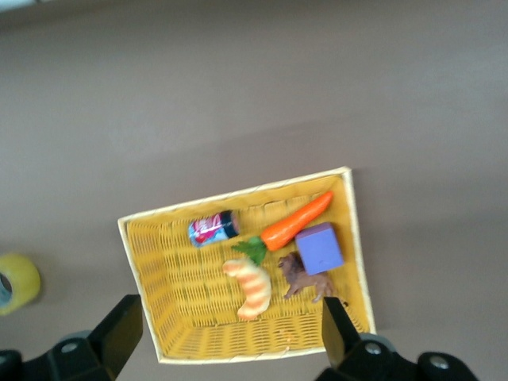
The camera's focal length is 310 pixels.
To shift a zoomed-in viewing window from the small can at (221, 226) over to the tape at (20, 279), would the window move right or left? Format: JSON -> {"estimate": "left"}
Sorting detections by x ascending, would the tape at (20, 279) come before or after an object sitting exactly at the image centre? Format: JSON -> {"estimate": "before"}
